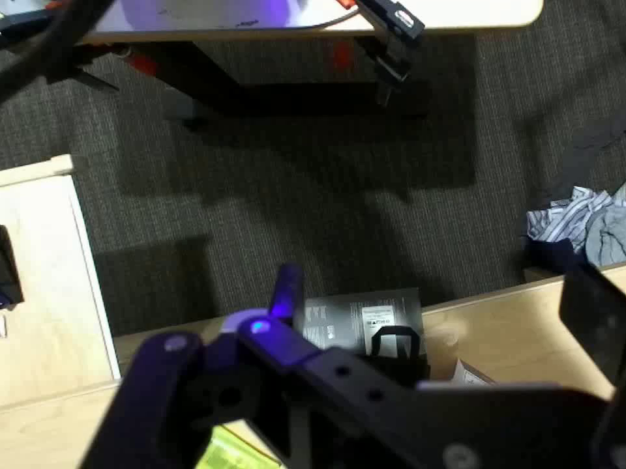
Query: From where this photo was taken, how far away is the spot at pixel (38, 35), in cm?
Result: The spot at pixel (38, 35) appears at a camera distance of 46.7 cm.
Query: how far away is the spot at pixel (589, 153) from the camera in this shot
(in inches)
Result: Looking through the camera, the spot at pixel (589, 153) is about 48.4 in away.
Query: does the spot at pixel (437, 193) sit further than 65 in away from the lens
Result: No.
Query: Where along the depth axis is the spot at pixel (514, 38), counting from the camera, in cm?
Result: In camera coordinates, the spot at pixel (514, 38) has a depth of 124.1 cm.
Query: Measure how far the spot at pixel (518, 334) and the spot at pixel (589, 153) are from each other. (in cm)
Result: The distance separating the spot at pixel (518, 334) and the spot at pixel (589, 153) is roughly 94.2 cm.
